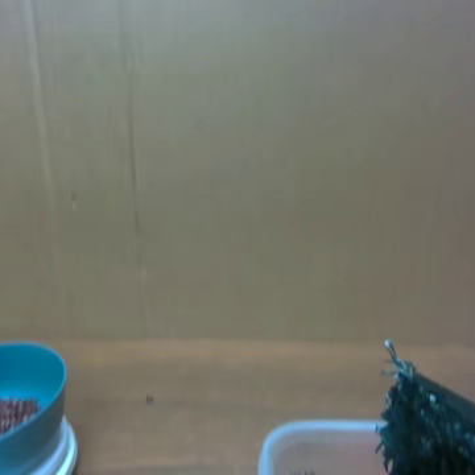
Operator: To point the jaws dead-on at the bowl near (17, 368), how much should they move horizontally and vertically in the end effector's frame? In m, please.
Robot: 0.186 m left, 0.257 m down
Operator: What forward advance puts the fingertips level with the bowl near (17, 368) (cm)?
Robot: 29.3 cm
